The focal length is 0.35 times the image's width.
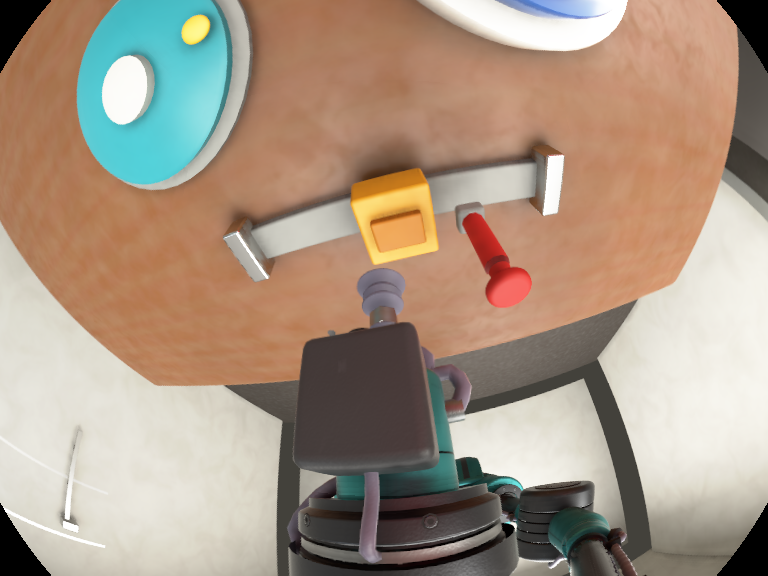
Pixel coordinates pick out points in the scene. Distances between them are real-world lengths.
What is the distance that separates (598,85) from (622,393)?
4.030m

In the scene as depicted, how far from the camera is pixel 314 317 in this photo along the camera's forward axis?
0.327m

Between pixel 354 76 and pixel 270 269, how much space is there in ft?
0.612

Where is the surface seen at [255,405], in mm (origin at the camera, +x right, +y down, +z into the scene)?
(-1777, 1625, 3124)

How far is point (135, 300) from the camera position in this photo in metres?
0.282

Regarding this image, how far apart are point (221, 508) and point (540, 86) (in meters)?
3.619

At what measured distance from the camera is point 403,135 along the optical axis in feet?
0.588

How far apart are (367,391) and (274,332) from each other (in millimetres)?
329

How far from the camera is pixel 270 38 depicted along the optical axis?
11.3 cm

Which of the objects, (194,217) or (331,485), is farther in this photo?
(194,217)

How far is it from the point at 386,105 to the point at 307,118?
0.059m

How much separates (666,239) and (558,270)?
0.835 ft

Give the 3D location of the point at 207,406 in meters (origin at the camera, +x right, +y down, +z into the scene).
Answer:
(-1.965, 1.319, 2.290)

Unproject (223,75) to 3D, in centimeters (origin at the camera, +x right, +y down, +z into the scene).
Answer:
(-10.7, -14.2, 11.3)

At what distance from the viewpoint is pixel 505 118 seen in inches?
6.56

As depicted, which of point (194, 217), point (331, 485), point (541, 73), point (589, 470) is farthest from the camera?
point (589, 470)

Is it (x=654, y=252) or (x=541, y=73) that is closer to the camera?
(x=541, y=73)

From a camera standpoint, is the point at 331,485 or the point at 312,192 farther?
the point at 312,192

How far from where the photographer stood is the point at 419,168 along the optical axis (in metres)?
0.200

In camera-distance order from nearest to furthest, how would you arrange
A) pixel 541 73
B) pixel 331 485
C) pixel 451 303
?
pixel 331 485
pixel 541 73
pixel 451 303

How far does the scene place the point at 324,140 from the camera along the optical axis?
0.583 feet

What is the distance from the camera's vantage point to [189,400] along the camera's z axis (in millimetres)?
2068

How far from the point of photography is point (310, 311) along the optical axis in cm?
31.8
